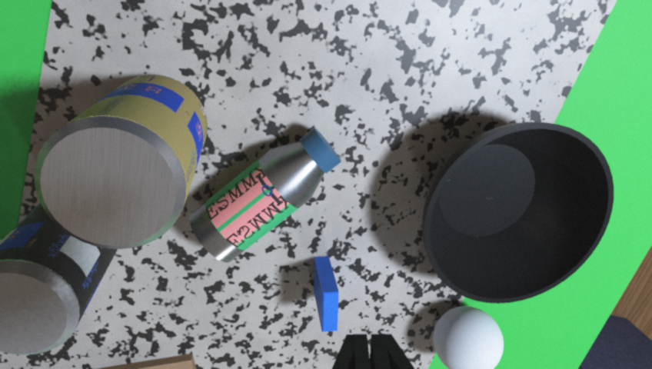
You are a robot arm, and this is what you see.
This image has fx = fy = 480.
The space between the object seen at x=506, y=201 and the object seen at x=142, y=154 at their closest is 15.2 centimetres.
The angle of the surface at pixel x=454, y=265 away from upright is 26 degrees.
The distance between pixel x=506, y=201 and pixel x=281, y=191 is 19.0 centimetres.
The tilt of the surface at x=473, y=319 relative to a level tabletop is 77 degrees.
